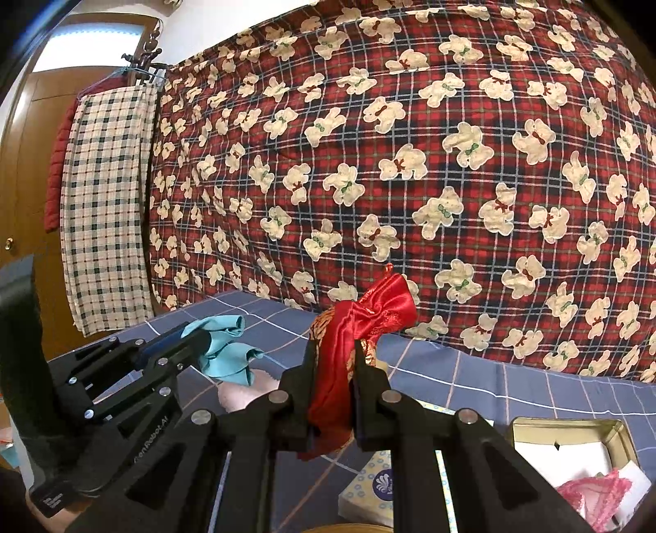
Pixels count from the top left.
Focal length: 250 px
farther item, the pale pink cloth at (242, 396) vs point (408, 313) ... the pale pink cloth at (242, 396)
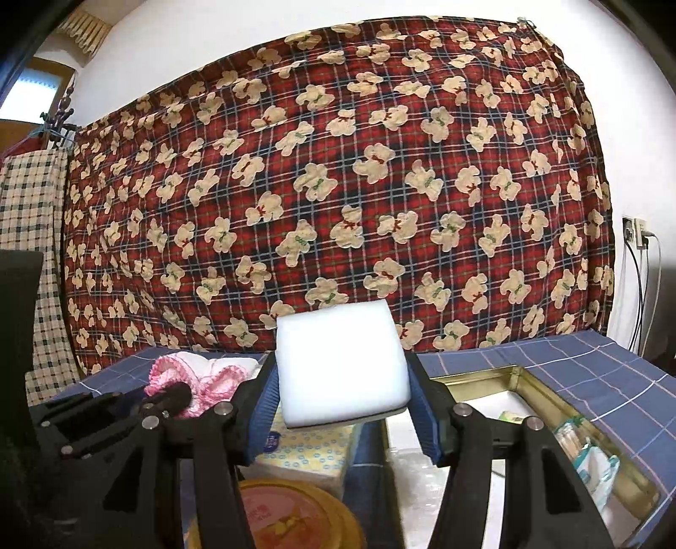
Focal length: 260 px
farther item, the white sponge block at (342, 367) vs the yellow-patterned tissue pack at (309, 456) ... the yellow-patterned tissue pack
